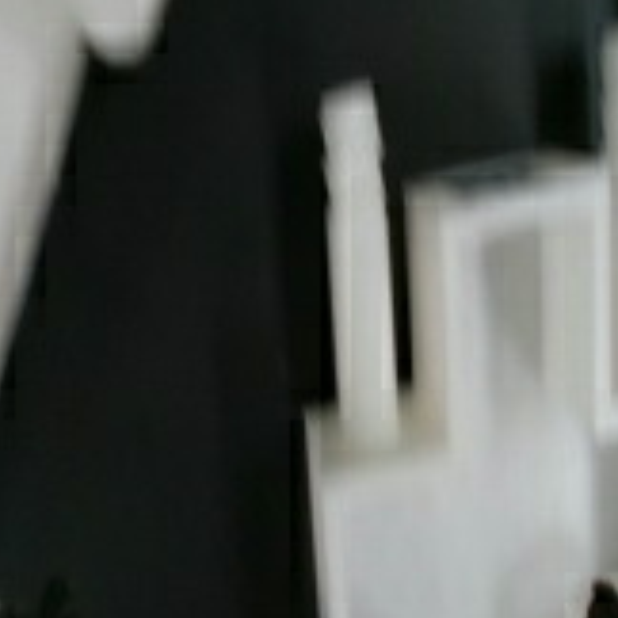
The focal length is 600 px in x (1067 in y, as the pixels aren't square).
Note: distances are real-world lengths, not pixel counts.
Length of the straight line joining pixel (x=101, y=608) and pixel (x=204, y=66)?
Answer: ~8.9 cm.
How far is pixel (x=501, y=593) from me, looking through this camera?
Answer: ~18.0 cm.
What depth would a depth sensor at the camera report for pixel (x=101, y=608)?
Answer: ~16.7 cm.
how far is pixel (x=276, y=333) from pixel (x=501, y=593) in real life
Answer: ~8.1 cm.
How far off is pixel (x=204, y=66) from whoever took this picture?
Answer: ~15.4 cm.
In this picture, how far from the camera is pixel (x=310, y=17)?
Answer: ~15.6 cm.
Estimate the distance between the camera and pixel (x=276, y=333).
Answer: ~16.4 cm.
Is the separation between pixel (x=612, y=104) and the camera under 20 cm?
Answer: Yes.
